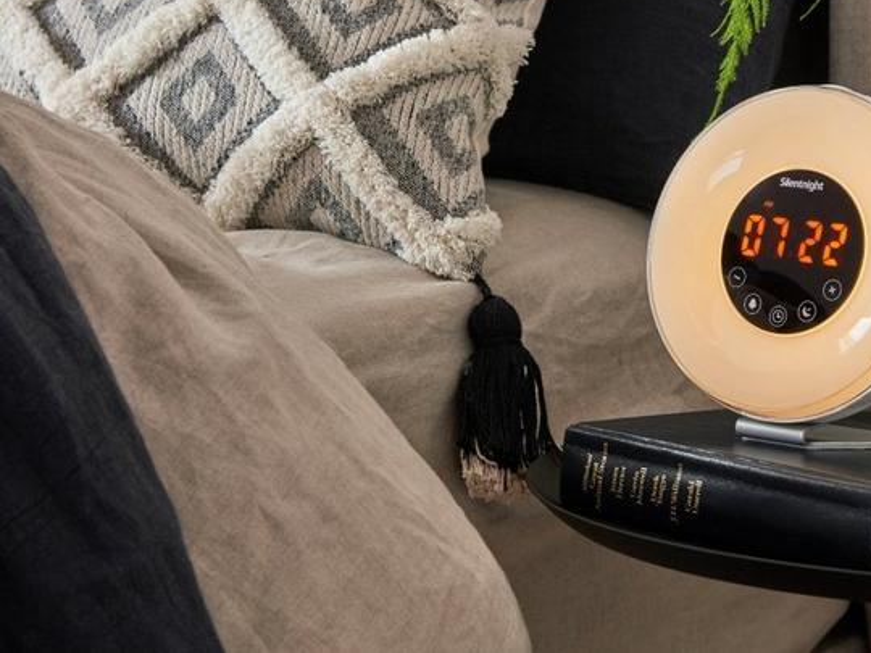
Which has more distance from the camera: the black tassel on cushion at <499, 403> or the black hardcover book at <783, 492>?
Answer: black tassel on cushion
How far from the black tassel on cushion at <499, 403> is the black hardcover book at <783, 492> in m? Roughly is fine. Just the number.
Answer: 0.3
